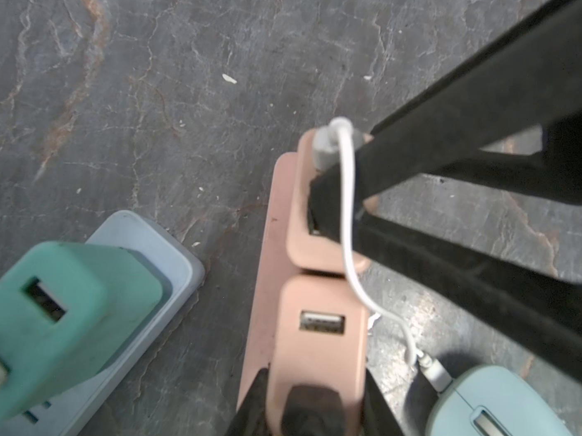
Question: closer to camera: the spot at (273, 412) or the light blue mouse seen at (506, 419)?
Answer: spot at (273, 412)

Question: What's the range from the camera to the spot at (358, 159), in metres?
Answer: 0.061

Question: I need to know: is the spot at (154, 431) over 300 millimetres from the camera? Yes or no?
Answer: no

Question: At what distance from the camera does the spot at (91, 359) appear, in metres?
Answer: 0.092

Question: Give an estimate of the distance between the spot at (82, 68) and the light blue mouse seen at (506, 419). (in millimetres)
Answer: 274

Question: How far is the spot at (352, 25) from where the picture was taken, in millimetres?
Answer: 173

